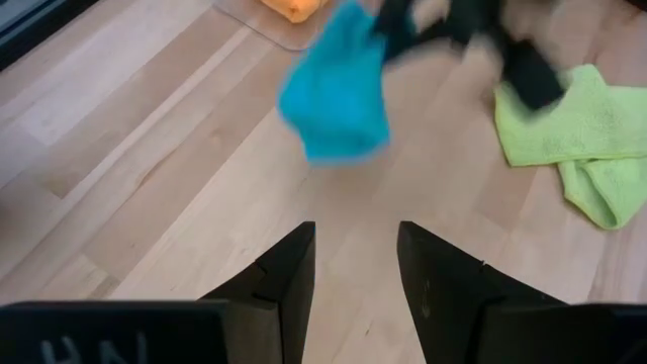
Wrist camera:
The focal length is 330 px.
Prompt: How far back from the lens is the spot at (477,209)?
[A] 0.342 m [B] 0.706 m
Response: A

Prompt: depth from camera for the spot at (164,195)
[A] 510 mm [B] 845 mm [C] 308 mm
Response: C

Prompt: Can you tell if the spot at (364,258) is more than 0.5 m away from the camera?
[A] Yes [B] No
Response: B

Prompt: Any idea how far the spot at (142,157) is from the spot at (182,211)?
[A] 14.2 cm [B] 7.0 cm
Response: B

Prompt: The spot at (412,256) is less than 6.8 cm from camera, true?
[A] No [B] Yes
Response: A

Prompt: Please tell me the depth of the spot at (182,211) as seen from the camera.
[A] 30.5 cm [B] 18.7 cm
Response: A

